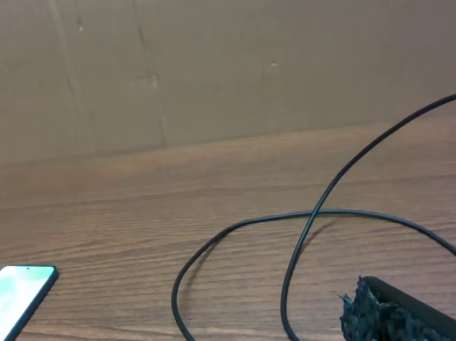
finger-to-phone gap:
0.356 m
